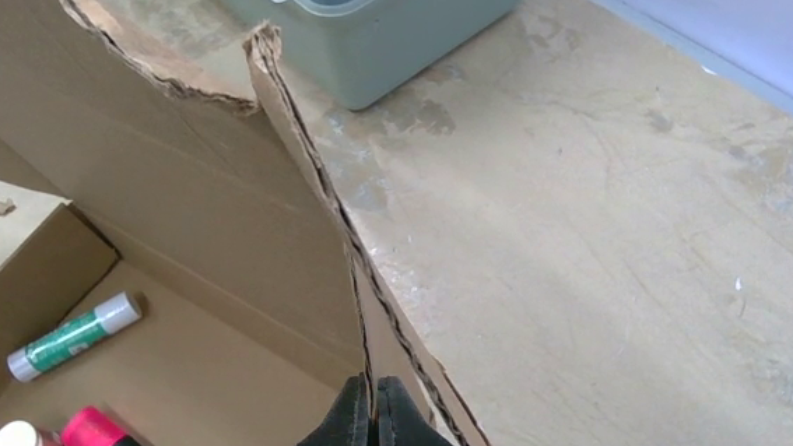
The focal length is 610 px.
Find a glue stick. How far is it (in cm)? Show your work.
Position in the image: (39, 355)
Edges: (11, 372), (134, 303)
Span in the image = sqrt((134 - 11)**2 + (372 - 303)**2) = 141 px
Real span ~ 8.3 cm
Depth = focal length * real span / span in the image = 610 * 8.3 / 141 = 35.9 cm
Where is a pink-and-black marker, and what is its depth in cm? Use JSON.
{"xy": [98, 439], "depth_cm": 34.2}
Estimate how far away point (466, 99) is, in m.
0.47
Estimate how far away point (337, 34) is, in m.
0.38
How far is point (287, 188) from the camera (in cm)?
15.4
